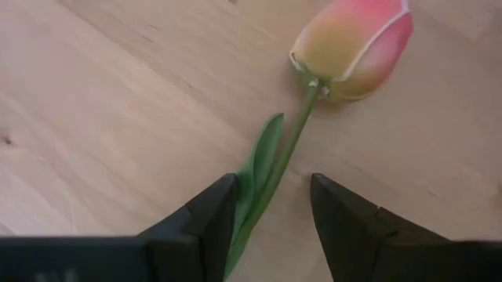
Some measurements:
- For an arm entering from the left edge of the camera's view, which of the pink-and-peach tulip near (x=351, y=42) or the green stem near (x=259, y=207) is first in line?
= the green stem
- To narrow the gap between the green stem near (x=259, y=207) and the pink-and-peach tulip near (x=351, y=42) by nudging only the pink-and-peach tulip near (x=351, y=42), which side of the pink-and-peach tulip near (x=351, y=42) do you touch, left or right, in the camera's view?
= right
